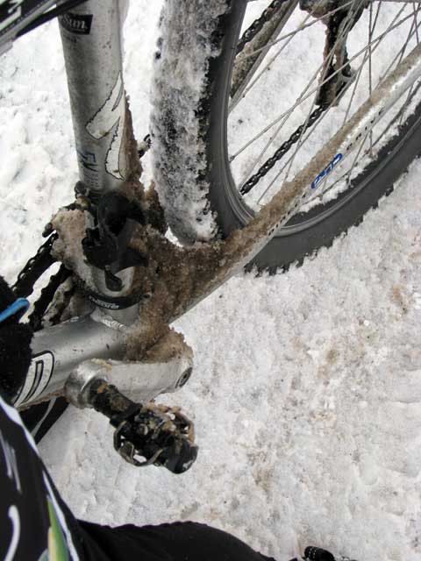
Depth check: which is nearer the camera, the spoke at [322, 83] or the black pants?
=> The black pants
distance from camera to the bicycle chain at [282, 150]?
=> About 1043 mm
What's the camera's distance to the blue sticker?
=> About 913 mm
